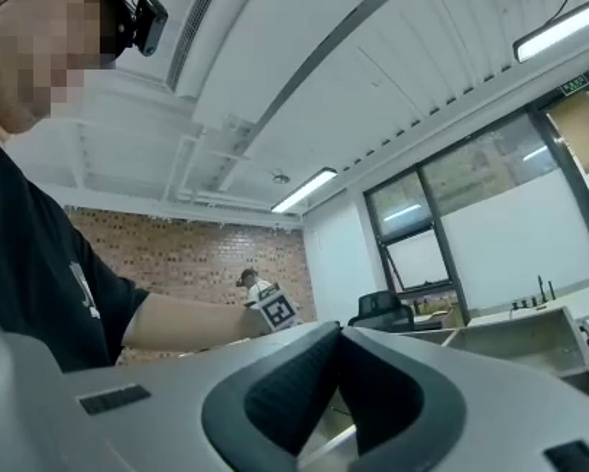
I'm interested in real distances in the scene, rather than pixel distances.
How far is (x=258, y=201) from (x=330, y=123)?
1.681 metres

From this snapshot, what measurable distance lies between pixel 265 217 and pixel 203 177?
1.113 metres

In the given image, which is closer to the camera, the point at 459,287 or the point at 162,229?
the point at 459,287

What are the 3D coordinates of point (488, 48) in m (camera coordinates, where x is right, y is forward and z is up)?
(1.566, 1.001, 1.629)

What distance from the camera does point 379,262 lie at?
8.353 ft

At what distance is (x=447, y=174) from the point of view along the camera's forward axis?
197.6 centimetres

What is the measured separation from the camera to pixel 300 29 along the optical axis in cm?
102.0

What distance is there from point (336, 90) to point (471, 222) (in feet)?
6.149

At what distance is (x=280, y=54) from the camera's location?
3.874 feet

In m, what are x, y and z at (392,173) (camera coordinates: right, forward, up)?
(1.198, 2.437, 0.784)

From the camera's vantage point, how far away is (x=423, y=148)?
6.813 feet

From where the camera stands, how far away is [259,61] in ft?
4.005

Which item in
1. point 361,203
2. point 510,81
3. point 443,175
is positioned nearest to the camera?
point 510,81

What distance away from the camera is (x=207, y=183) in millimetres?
2850

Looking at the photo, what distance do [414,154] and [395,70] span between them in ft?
3.500

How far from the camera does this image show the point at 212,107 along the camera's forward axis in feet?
5.051

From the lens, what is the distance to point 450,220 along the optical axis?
6.393 ft

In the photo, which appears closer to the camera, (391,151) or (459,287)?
(459,287)

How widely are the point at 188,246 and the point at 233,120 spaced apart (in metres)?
1.831

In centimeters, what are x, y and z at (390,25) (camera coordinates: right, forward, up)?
(58.9, 104.4, 149.4)

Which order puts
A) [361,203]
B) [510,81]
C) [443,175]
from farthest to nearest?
[361,203], [443,175], [510,81]

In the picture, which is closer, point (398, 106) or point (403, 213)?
point (398, 106)

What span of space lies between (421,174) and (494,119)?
3.407 ft
